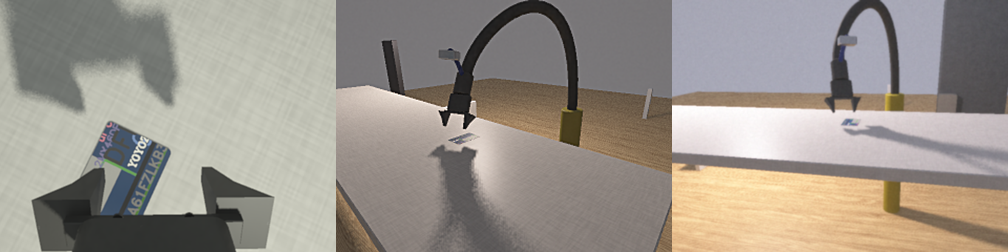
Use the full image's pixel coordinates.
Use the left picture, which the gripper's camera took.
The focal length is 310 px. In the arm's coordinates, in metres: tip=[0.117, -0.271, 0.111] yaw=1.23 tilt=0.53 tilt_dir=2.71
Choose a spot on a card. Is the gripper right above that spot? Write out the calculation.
Card: pixel (127, 169)
Where the gripper would land: (150, 171)
Offset right in the image ≈ -0.017 m
Offset up in the image ≈ 0.001 m
Image right, in the arm's axes = (cos(yaw), sin(yaw)) = (cos(1.23), sin(1.23)) = (0.334, 0.942)
Image up, in the arm's axes = (-sin(yaw), cos(yaw)) = (-0.942, 0.334)
Move = offset right * image right + offset up * image up = -0.017 * (0.334, 0.942) + 0.001 * (-0.942, 0.334) = (-0.007, -0.016) m
Goal = tip + move = (0.117, -0.271) + (-0.007, -0.016) = (0.110, -0.287) m
Distance to move = sqrt((-0.007)^2 + (-0.016)^2) = 0.017 m
Lined up (within 0.02 m)? 0.017 < 0.02, so yes
